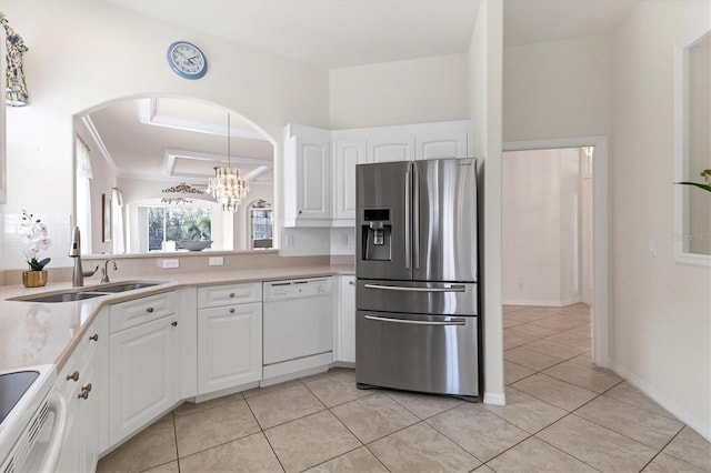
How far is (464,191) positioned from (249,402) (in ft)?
6.99

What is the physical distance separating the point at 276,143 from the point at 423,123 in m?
1.40

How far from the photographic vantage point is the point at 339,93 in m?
3.62

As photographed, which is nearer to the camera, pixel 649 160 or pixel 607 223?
pixel 649 160

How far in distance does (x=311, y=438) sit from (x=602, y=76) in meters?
3.70

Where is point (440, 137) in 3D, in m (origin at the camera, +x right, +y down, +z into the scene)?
(0.76, -0.88, 3.07)

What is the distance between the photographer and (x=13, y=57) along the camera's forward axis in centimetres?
212

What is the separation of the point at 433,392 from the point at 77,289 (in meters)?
2.42

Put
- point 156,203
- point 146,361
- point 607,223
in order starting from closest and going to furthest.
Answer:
point 146,361 → point 607,223 → point 156,203

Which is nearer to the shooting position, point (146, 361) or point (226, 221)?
point (146, 361)

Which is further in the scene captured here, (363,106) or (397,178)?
(363,106)

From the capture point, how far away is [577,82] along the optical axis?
3105mm

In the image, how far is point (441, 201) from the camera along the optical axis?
8.09ft

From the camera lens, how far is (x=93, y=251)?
5230 millimetres

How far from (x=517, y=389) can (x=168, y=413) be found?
2479 millimetres

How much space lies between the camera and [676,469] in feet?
5.66

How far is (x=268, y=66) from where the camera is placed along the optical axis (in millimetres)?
3285

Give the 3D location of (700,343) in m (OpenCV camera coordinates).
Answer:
(2.06, 0.64, 2.06)

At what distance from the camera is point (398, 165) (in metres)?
2.56

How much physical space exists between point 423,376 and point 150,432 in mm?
1776

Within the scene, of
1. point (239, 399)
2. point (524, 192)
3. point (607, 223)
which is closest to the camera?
point (239, 399)

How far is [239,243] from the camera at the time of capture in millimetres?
9312

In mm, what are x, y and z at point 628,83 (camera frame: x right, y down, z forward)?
(2191, -1227, 2771)
